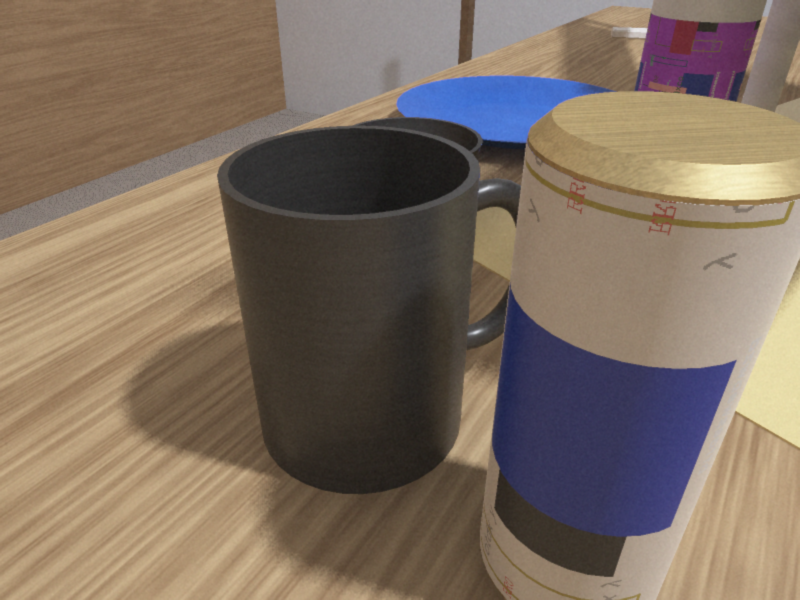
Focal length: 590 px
farther of the mug at pixel (358,296) and the surface at (573,195): the mug at pixel (358,296)
the can at pixel (630,331)/the surface at (164,391) closer to camera: the can at pixel (630,331)
measured depth of the surface at (498,317): 0.23 meters
sensor-to-surface at (564,374) distance: 0.12 meters
